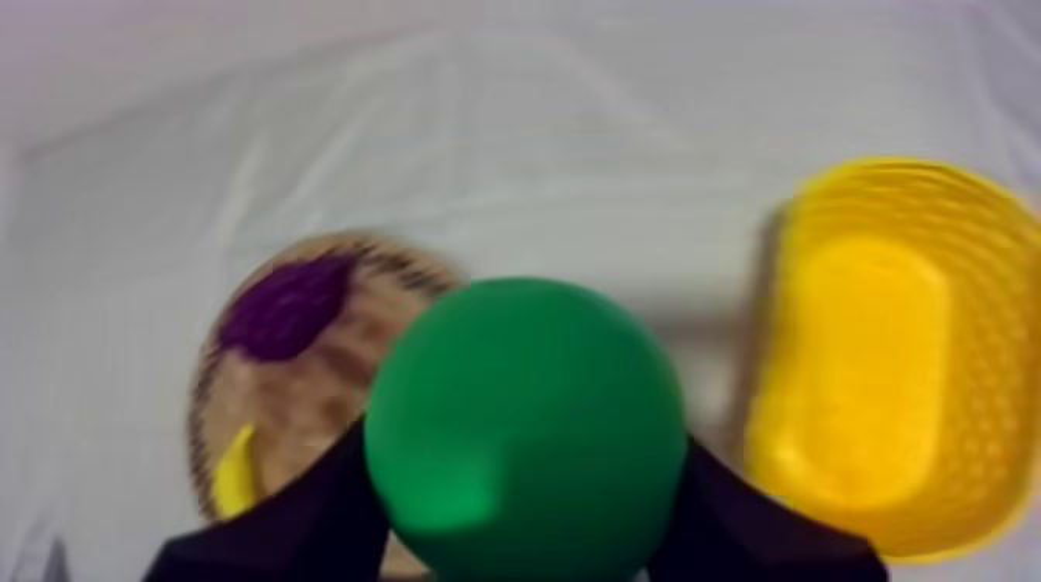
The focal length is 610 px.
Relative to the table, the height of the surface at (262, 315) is 50 millimetres.
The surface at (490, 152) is 0 millimetres above the table.
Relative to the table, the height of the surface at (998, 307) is 49 millimetres.
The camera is 406 millimetres above the table.
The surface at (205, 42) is 48 millimetres above the table.
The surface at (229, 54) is 21 millimetres above the table.
